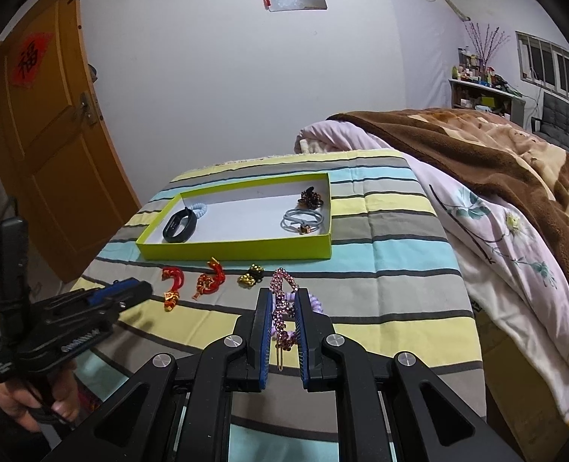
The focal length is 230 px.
Along the viewing direction, how far away is the spot at (154, 179)? I need it in cm. -> 131.6
Does the camera see the spot at (128, 205) at a greater distance than the spot at (372, 131)? (yes/no) -> yes
distance from camera to the spot at (374, 104)? I need it in cm. -> 142.5
How far apart are the spot at (265, 319) and the spot at (128, 205) in real space, point to point? I need it in cm. -> 121.5
